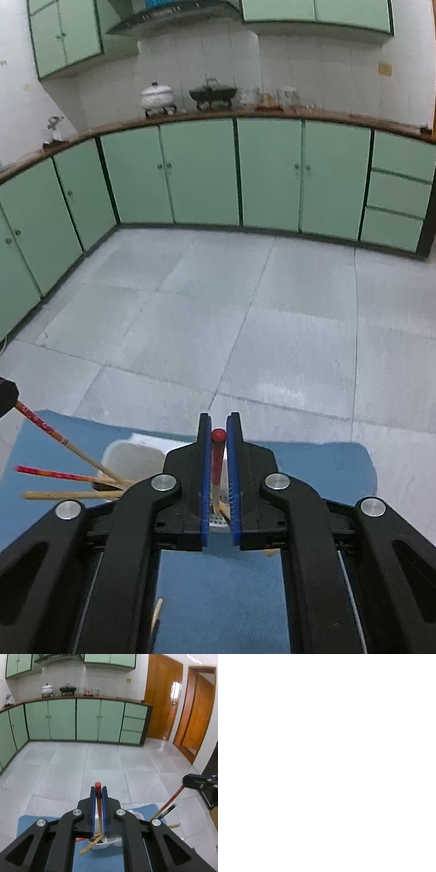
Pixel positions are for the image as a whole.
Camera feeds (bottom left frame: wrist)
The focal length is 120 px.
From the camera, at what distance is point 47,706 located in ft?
4.844

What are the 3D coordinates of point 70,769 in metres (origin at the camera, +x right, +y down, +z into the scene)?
(-0.473, 0.074, 1.354)

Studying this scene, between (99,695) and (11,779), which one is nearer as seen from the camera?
(11,779)

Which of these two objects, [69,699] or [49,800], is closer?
[49,800]

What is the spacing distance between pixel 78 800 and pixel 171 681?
2.812m

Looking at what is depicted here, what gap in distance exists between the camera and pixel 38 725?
1.641m

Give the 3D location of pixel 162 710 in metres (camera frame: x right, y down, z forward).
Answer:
(1.225, -1.152, 2.175)

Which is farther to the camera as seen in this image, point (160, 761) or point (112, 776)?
point (160, 761)

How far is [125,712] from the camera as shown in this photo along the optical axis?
1.673m

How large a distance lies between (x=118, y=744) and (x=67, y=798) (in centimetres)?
134.1

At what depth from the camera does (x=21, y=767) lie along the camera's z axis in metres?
1.213

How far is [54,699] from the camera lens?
142.8 cm

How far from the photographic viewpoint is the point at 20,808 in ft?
2.562

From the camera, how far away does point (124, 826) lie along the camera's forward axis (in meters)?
0.066

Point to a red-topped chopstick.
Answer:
(98, 800)

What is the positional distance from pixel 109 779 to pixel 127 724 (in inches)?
39.48

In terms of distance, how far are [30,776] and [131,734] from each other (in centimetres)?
164.8

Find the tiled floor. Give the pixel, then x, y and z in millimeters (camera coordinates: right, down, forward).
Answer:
(97, 759), at (-152, -44, 1585)

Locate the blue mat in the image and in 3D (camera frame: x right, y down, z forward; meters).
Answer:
(26, 824), at (-0.295, 0.229, 0.297)

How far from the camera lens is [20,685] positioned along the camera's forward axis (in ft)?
4.850

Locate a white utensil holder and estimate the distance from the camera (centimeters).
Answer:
(107, 843), 21.8 centimeters
